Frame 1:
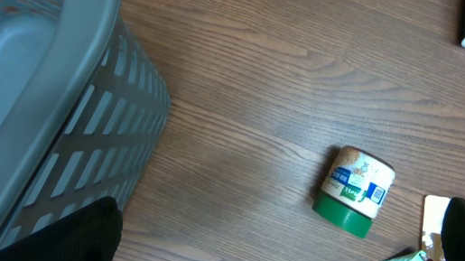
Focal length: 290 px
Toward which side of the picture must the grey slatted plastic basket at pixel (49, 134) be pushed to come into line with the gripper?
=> right
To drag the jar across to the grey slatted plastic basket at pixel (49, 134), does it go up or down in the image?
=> up
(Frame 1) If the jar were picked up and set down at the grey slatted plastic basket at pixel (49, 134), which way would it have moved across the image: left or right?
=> left
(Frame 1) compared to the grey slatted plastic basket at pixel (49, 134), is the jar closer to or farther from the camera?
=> farther
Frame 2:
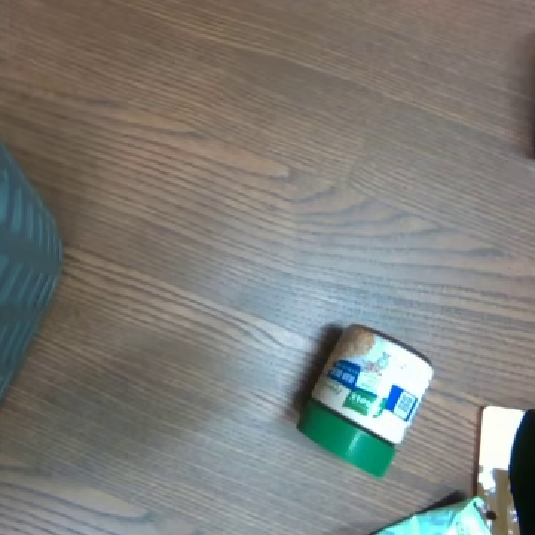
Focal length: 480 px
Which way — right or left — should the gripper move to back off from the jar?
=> left
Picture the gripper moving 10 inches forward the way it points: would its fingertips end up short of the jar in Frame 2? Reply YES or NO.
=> NO
